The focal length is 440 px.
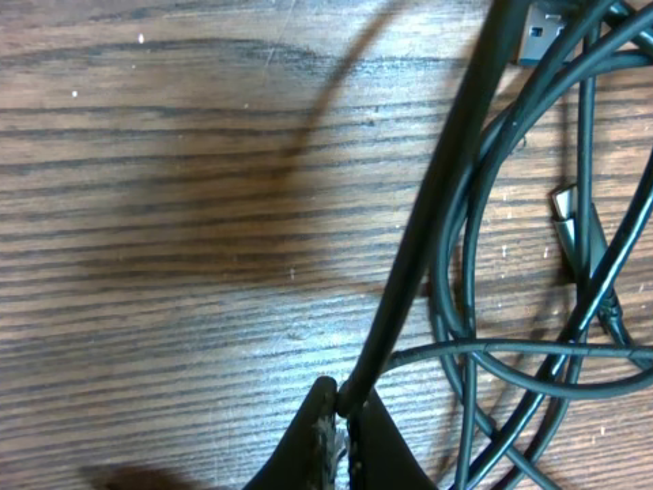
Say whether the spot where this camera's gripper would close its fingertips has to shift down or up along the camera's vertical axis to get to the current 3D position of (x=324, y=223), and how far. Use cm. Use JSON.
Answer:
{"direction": "up", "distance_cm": 3.9}

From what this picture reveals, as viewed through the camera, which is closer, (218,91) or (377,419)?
(377,419)

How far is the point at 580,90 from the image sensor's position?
10.8cm

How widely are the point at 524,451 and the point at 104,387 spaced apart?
0.425 feet

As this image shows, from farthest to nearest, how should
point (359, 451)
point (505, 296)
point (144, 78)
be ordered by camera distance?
point (505, 296)
point (144, 78)
point (359, 451)

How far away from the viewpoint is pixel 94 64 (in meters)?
0.10

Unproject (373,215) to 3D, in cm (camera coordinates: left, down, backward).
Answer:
(-1.2, -0.8, -11.5)

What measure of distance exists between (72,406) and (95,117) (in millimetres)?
77

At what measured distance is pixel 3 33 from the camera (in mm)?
99

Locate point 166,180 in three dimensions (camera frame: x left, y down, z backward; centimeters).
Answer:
(3.9, -1.6, -10.9)

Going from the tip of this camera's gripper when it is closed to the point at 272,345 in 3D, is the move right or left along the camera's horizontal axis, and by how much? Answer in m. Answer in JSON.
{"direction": "left", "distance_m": 0.019}

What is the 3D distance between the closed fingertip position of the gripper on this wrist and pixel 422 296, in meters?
0.04

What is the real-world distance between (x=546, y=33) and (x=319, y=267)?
81 millimetres

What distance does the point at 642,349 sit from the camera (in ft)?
0.39

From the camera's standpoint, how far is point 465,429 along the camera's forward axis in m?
0.13

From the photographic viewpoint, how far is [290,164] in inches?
4.34

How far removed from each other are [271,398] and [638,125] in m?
0.13

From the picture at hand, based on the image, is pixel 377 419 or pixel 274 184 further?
pixel 274 184

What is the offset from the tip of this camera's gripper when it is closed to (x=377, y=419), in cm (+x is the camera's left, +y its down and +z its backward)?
(-0.4, -0.5, 2.3)

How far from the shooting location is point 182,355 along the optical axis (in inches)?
4.78

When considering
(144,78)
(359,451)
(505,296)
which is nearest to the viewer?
(359,451)

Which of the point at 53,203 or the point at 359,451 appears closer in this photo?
the point at 359,451

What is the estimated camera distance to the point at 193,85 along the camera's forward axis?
10.4cm

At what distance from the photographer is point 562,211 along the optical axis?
118mm

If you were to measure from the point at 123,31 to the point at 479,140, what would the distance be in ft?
0.28

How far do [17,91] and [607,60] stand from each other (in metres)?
0.14

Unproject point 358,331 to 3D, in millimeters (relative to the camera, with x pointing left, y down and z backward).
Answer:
(-9, 24, -124)
